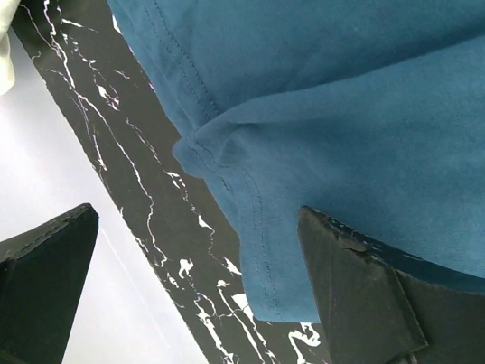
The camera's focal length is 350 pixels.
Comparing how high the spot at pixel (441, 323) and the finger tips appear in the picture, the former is lower.
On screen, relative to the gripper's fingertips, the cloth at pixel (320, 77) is higher.
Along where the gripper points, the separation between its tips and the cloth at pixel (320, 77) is 40 millimetres.
